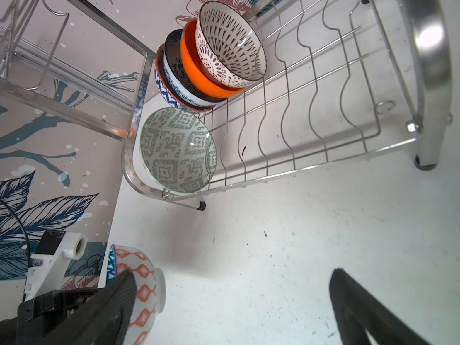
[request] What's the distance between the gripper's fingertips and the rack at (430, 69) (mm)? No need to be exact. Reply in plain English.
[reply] About 139 mm.
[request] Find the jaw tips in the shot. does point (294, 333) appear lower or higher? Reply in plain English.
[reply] In the shot, point (294, 333) appears lower than the jaw tips.
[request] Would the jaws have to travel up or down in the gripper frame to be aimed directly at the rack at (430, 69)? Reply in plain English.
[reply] Shift up.
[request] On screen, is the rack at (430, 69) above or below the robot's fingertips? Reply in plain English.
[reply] In the frame, the rack at (430, 69) is above the robot's fingertips.
